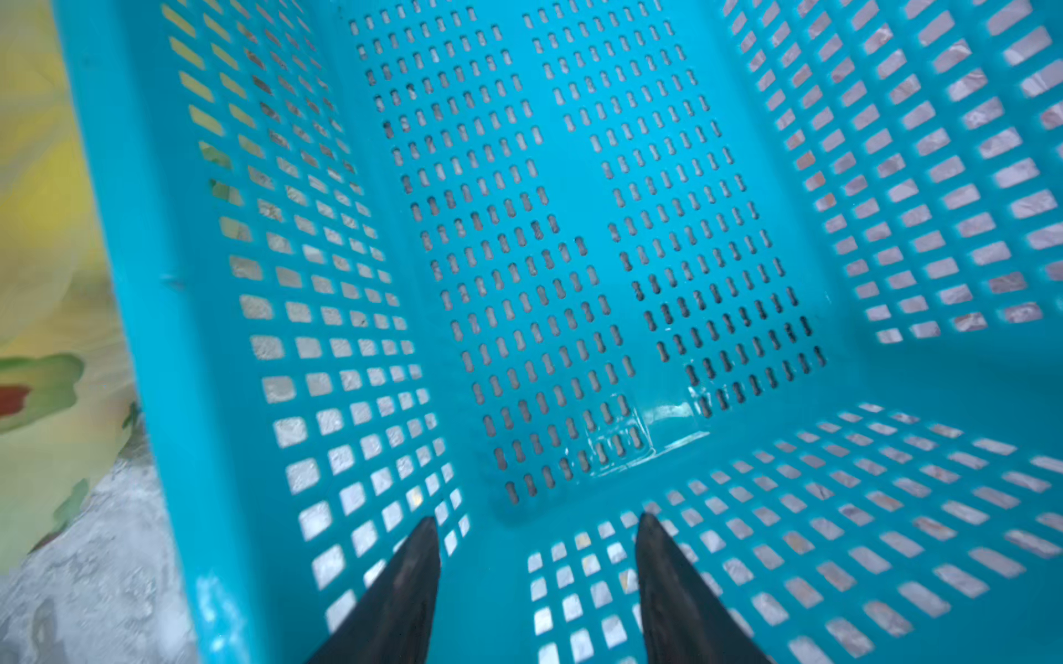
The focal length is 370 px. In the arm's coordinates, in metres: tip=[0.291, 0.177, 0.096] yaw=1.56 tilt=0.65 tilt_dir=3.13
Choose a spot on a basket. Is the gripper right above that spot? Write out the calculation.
Basket: pixel (544, 270)
Spot straight below the gripper: (529, 472)
Offset right in the picture ≈ 0.008 m
Offset up in the picture ≈ 0.090 m
Picture right, in the arm's axes = (cos(yaw), sin(yaw)) = (cos(1.56), sin(1.56)) = (0.011, 1.000)
Picture up, in the arm's axes = (-sin(yaw), cos(yaw)) = (-1.000, 0.011)
Move = offset right × picture right + offset up × picture up = 0.008 × (0.011, 1.000) + 0.090 × (-1.000, 0.011) = (-0.090, 0.009) m
Target = tip + move = (0.291, 0.177) + (-0.090, 0.009) = (0.201, 0.186) m
Distance to move = √((-0.090)² + 0.009²) = 0.090 m
Lined up (within 0.02 m)? 0.090 ≥ 0.02, so no
